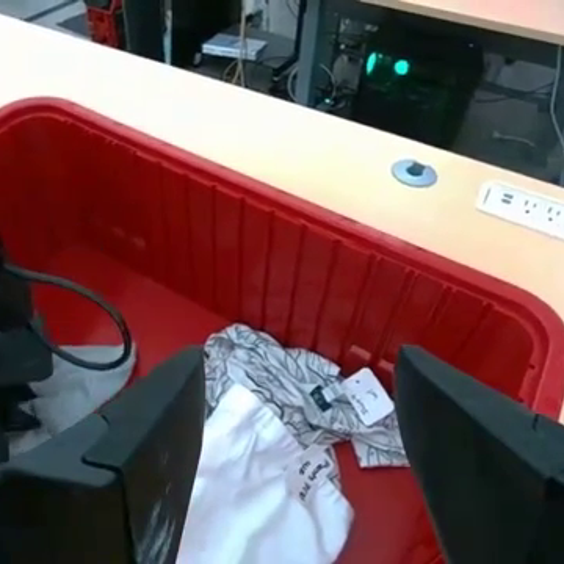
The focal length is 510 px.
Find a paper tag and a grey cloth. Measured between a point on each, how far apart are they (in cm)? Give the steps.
Paper tag: at (367, 397), depth ≈ 50.4 cm
Grey cloth: at (79, 389), depth ≈ 54.1 cm
Offset in the image plane ≈ 29.8 cm
Depth offset = 54.1 − 50.4 = 3.7 cm
Total distance = √(offset in the image plane² + depth offset²) = √(29.8² + 3.7²) = 30.0 cm
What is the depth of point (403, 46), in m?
2.28
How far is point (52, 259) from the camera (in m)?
0.67
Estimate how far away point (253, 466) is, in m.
0.44
